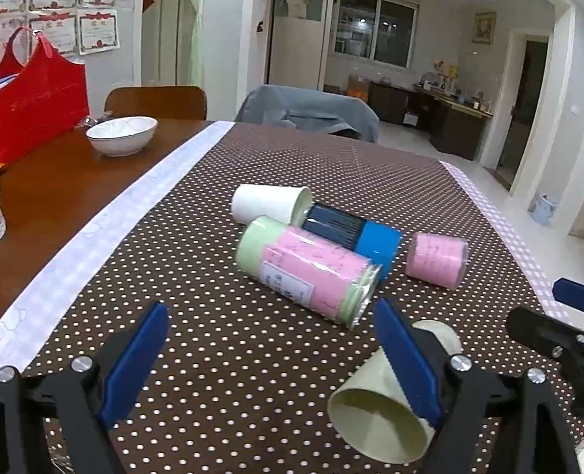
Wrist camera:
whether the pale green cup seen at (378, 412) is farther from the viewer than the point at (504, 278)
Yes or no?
no
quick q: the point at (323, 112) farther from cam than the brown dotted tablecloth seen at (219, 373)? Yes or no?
yes
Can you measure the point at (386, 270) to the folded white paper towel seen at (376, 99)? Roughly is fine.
This image doesn't seem to have a folded white paper towel in it.
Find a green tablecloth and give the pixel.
I can't tell, because I don't see any green tablecloth.
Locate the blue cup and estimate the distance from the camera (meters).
(352, 233), 0.31 m
